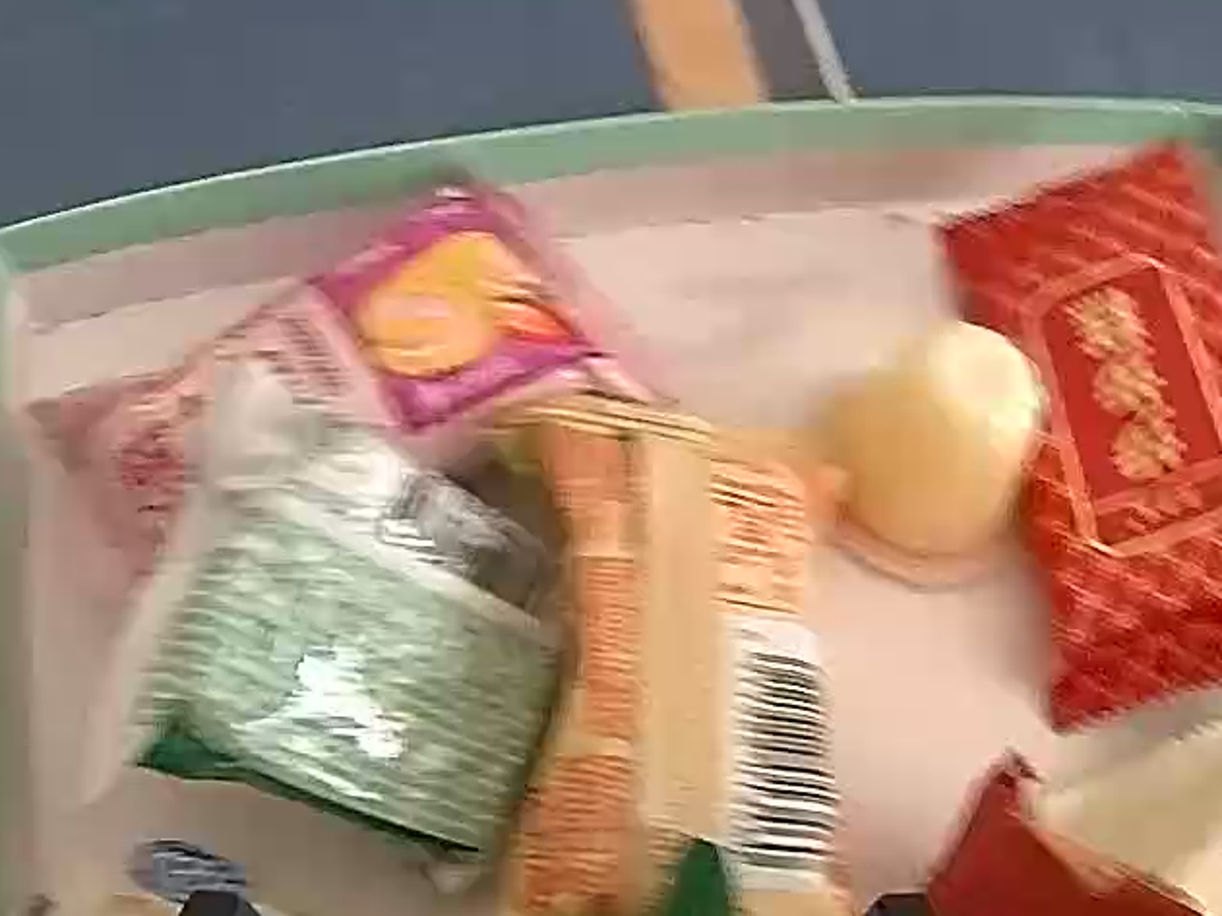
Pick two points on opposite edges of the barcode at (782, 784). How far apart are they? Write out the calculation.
True size ≈ 3.8 cm
Edge pixels: (781, 622), (783, 885)
Apparent size = √((783 − 781)² + (885 − 622)²) = 263 px
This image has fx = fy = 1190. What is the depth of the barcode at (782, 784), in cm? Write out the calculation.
Distance from the camera = focal length × true size ÷ apparent size = 1190 × 3.8 ÷ 263 = 17.2 cm
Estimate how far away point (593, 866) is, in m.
0.159
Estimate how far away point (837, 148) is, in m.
0.238
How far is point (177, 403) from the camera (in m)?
0.189
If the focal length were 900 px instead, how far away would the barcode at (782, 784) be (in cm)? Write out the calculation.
Distance from the camera = focal length × true size ÷ apparent size = 900 × 3.8 ÷ 263 = 13.0 cm
